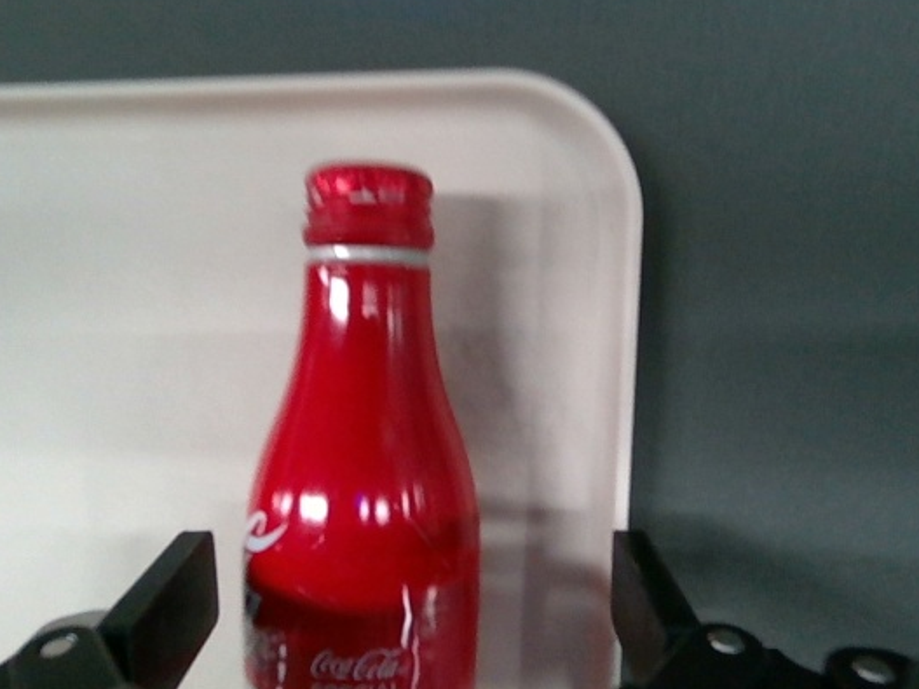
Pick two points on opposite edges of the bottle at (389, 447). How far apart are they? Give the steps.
Physical size ~ 4.6 cm
Opposite edges: (265, 447), (462, 447)
Size in pixels = 462 - 265 = 197 px
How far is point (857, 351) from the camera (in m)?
0.171
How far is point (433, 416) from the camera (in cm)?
15.5
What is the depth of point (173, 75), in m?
0.208
